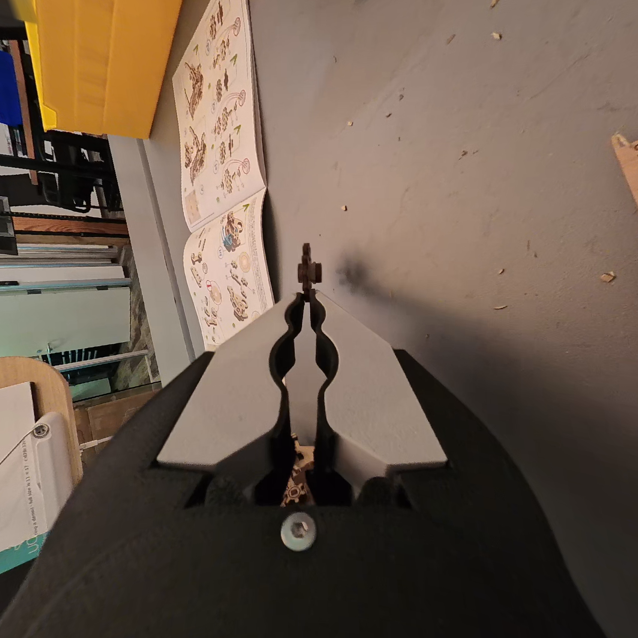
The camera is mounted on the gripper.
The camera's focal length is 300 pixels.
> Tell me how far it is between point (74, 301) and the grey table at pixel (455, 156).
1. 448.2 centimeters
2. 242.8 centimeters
1
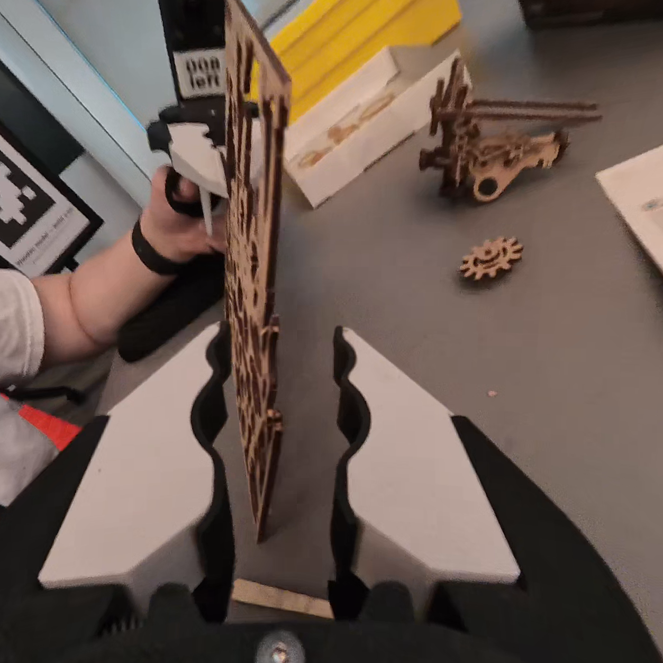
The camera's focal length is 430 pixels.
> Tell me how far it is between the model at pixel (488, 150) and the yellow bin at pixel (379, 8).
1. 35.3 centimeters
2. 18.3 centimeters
1
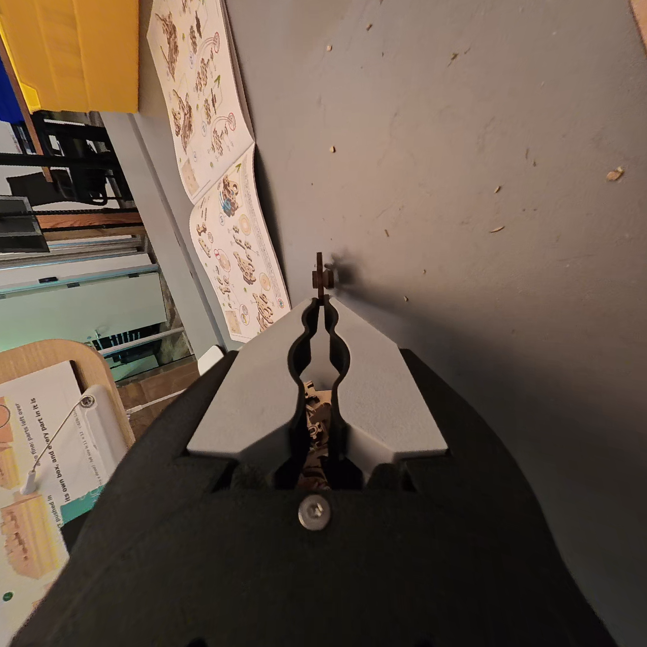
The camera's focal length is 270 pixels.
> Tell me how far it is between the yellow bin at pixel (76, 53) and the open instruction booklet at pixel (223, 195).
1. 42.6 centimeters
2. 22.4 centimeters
2
